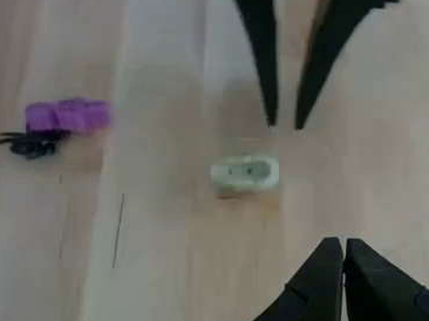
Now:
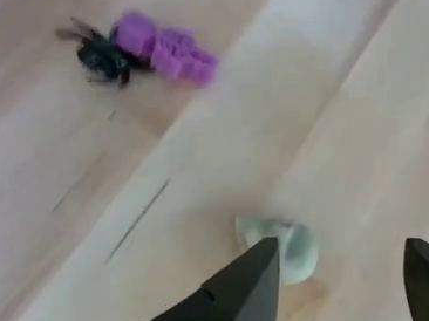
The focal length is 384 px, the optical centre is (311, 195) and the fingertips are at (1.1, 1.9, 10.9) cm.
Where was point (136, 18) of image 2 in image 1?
[34, 106]
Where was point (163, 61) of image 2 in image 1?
[69, 121]
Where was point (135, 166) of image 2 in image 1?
[95, 200]
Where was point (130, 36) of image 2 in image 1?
[37, 117]
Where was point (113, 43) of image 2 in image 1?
[30, 132]
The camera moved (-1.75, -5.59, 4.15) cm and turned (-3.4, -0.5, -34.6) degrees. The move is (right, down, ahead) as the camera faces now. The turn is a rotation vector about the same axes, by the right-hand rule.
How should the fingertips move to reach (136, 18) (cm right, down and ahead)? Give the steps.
Match in image 1: (34, 106)
Lens distortion: small
Without the rotation = (34, 106) rotated by (3.4, 0.5, 34.6) degrees = (140, -61)
Shift in y = -61 - 18 = -79 px
Pixels from centre = -61 - 195 = -256 px
Depth = (focal length * move down - pixels from centre * move ahead) / shift = (384 * (-5.59) - (-256) * 4.15) / (-79) = (-2146.56 - (-1062.4)) / (-79) = -1084.16 / (-79) = 13.7 cm
Right of the camera = (x - centre x) * depth / focal length = (136 - 311) * 13.7 / 384 = -6.2 cm
Down from the camera = (y - centre y) * depth / focal length = (18 - 195) * 13.7 / 384 = -6.3 cm
Offset = (right, down, depth) - fingertips = (-6.2, -6.3, 13.7) - (1.1, 1.9, 10.9) = (-7.3, -8.2, 2.8) cm
Between the fingers? no
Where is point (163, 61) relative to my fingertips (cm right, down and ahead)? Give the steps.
Match in image 1: (69, 121)
Lens distortion: small
Without the rotation = (69, 121) rotated by (3.4, 0.5, 34.6) degrees = (161, -28)
Shift in y = -28 - 61 = -89 px
Pixels from centre = -28 - 195 = -223 px
Depth = (focal length * move down - pixels from centre * move ahead) / shift = (384 * (-5.59) - (-223) * 4.15) / (-89) = (-2146.56 - (-925.45)) / (-89) = -1221.11 / (-89) = 13.7 cm
Right of the camera = (x - centre x) * depth / focal length = (163 - 311) * 13.7 / 384 = -5.3 cm
Down from the camera = (y - centre y) * depth / focal length = (61 - 195) * 13.7 / 384 = -4.8 cm
Offset = (right, down, depth) - fingertips = (-5.3, -4.8, 13.7) - (1.1, 1.9, 10.9) = (-6.4, -6.7, 2.8) cm
Between the fingers? no
